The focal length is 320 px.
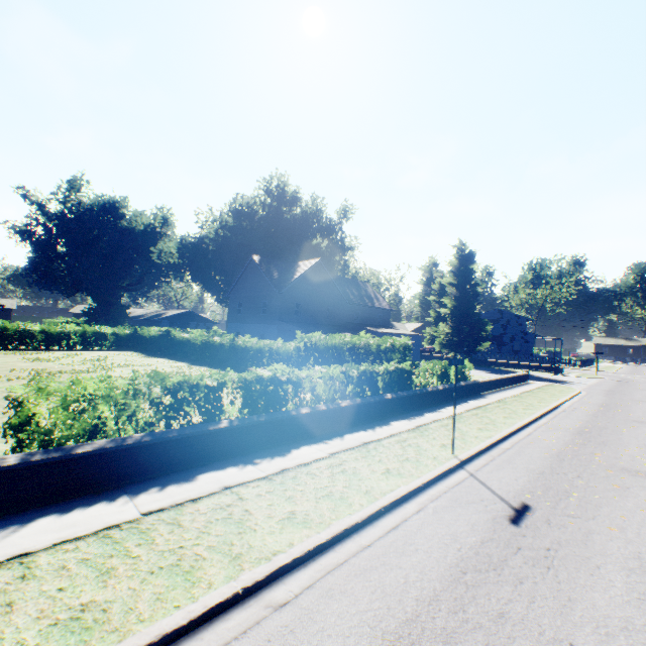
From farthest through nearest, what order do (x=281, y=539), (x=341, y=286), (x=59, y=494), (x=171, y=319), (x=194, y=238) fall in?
(x=171, y=319) > (x=194, y=238) > (x=341, y=286) > (x=59, y=494) > (x=281, y=539)

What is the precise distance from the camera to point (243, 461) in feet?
22.7

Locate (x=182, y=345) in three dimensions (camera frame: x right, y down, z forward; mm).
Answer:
(-12363, 1994, 28359)

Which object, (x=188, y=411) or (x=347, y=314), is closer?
(x=188, y=411)

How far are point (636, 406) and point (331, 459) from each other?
19362mm

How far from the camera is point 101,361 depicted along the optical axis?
22562 millimetres

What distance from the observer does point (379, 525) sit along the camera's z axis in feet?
16.6

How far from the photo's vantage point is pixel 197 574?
3.69 meters

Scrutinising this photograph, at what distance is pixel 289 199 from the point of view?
51125 millimetres

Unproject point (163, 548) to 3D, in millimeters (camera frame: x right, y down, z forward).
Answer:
(-2026, 2857, 4090)

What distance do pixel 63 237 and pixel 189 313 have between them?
25504 millimetres

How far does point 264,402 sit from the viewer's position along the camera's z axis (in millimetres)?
8680

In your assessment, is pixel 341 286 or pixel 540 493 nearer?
pixel 540 493

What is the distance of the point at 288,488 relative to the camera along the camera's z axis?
586 centimetres

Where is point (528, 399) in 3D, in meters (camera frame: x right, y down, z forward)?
(10.76, 3.99, 16.92)

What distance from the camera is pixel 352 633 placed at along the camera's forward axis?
320 centimetres

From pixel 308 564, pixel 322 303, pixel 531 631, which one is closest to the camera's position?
pixel 531 631

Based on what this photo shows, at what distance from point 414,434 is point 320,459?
3.60 metres

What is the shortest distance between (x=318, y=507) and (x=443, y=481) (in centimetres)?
300

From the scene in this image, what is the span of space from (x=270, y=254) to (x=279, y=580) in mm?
47550

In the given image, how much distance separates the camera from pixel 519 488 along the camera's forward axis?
665 centimetres

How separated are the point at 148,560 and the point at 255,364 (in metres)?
17.8

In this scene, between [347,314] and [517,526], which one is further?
[347,314]
